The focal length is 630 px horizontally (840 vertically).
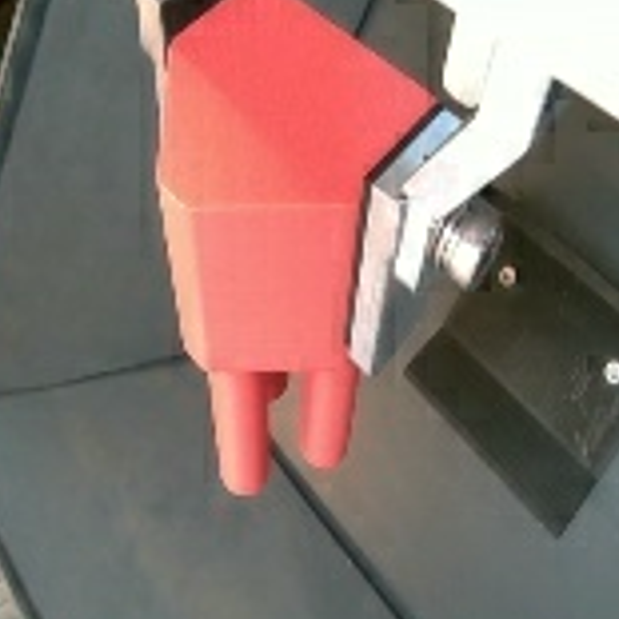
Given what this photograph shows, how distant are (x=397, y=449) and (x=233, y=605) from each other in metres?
0.15

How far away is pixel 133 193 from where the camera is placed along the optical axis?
1.619 ft

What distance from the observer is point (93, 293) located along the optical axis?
51.6cm

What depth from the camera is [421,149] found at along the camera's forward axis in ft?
0.37

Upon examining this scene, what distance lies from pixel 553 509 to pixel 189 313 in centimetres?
31.3

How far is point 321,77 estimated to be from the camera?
0.12 meters

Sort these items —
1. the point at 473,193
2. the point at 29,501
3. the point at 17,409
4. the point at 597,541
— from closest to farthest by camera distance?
the point at 473,193 → the point at 597,541 → the point at 29,501 → the point at 17,409

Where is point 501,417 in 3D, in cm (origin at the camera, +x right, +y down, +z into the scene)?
(12.1, 5.2, 40.5)

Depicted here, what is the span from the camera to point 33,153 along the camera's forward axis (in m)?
0.48

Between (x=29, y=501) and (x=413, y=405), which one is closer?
(x=413, y=405)

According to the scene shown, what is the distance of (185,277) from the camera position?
4.75 inches

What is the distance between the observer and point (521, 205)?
1.349ft

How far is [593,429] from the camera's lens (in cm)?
39.0

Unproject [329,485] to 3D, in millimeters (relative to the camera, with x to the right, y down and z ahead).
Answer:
(15, 104, 489)

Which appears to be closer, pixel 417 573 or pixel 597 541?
pixel 597 541

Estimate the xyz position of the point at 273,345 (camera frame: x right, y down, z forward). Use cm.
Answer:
(-0.8, 0.6, 13.0)

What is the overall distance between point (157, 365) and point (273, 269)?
453mm

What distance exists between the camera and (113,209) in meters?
0.50

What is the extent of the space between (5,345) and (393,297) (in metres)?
0.49

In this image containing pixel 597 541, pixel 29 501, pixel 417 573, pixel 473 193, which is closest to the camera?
pixel 473 193

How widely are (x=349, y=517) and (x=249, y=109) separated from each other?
0.39m

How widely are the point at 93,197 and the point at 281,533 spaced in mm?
249

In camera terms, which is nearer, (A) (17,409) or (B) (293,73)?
(B) (293,73)
